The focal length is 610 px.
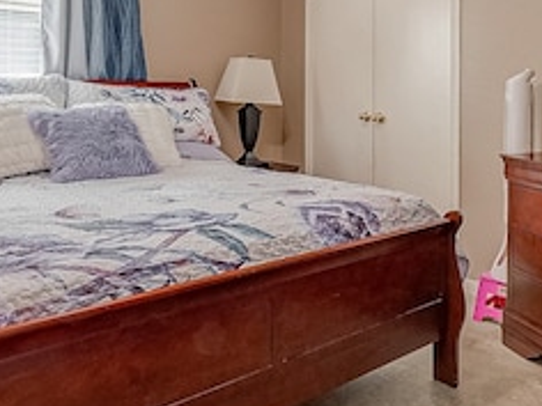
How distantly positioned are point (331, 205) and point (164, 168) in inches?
45.5

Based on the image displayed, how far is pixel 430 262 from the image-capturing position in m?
2.25

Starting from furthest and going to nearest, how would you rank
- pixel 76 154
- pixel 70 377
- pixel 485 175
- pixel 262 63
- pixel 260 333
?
pixel 262 63, pixel 485 175, pixel 76 154, pixel 260 333, pixel 70 377

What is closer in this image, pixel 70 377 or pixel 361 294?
pixel 70 377

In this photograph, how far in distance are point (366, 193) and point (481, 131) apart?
127 cm

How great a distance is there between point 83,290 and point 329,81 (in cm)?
296

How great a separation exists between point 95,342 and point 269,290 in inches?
19.5

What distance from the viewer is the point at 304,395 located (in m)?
1.99

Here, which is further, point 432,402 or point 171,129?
point 171,129

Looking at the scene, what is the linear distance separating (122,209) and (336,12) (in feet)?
8.22

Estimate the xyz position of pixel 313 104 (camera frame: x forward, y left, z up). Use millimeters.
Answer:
(4372, -331, 735)

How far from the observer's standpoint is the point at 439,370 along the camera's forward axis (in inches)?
94.2

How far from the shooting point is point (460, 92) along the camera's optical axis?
325cm

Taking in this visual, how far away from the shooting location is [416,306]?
224 centimetres

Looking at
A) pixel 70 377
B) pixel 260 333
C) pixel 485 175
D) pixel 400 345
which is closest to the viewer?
pixel 70 377

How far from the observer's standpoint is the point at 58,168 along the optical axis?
8.69 feet

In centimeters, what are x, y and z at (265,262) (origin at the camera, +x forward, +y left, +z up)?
(183, 0, -16)

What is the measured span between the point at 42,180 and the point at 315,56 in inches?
88.1

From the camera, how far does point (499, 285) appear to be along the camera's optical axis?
310cm

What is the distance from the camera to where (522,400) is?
2.26 metres

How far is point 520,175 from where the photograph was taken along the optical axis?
97.0 inches

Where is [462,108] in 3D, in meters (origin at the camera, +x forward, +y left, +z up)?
(3.26, -1.09, 0.53)

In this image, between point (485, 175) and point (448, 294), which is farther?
point (485, 175)
